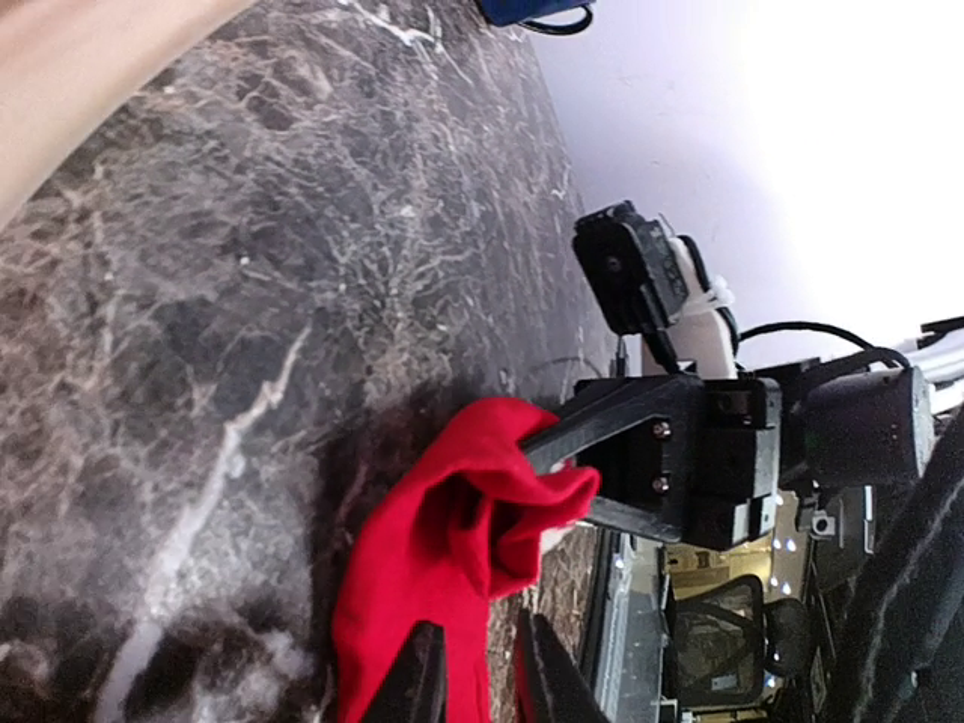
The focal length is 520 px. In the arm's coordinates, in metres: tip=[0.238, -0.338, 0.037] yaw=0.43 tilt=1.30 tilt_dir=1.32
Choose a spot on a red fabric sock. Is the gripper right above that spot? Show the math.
Red fabric sock: at (449, 543)
Spot straight below the gripper: (370, 626)
Offset right in the image ≈ 0.030 m
Offset up in the image ≈ 0.022 m
Image right, in the arm's axes = (cos(yaw), sin(yaw)) = (cos(0.43), sin(0.43)) = (0.909, 0.417)
Image up, in the arm's axes = (-sin(yaw), cos(yaw)) = (-0.417, 0.909)
Move = offset right × image right + offset up × image up = 0.030 × (0.909, 0.417) + 0.022 × (-0.417, 0.909) = (0.018, 0.033) m
New position = tip + move = (0.238, -0.338) + (0.018, 0.033) = (0.256, -0.305) m
Length of the move = √(0.018² + 0.033²) = 0.038 m
Lined up (within 0.02 m)? 0.038 ≥ 0.02, so no
